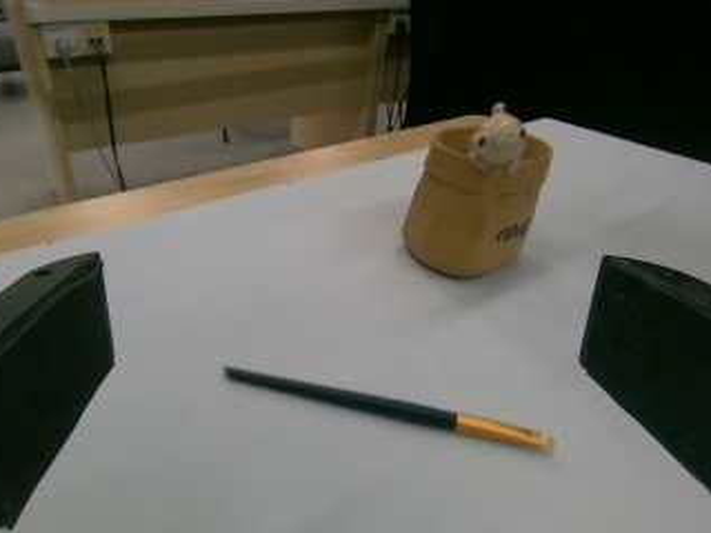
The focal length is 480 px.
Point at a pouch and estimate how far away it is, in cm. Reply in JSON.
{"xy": [474, 205], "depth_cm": 28.3}
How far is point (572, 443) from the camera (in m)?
0.209
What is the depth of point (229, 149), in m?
2.408
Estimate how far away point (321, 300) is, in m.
0.288
